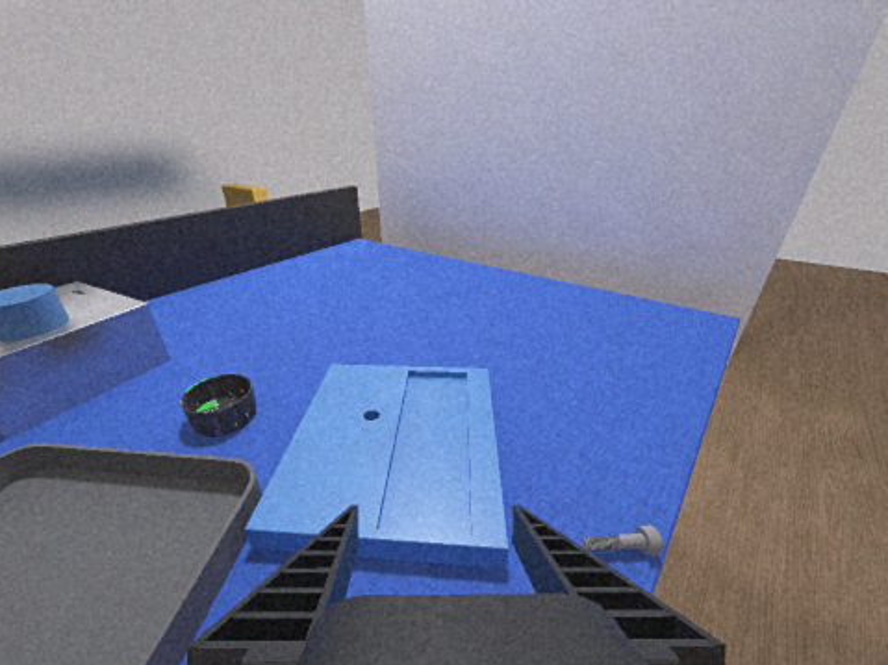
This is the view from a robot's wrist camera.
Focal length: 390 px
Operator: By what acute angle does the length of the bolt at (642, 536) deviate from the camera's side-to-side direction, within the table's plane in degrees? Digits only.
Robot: 7
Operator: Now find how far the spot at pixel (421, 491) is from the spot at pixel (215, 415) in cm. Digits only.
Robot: 17.9
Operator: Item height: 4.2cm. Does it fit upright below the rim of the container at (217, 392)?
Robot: no
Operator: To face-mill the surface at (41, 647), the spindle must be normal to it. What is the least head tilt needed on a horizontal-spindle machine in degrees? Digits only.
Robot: 90
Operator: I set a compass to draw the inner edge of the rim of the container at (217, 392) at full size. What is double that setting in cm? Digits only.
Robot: 5.4
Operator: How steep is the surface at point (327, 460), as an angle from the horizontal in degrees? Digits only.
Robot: 0
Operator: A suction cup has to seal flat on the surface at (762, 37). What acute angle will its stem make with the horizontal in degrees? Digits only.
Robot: 0
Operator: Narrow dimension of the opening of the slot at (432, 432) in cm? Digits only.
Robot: 5.5
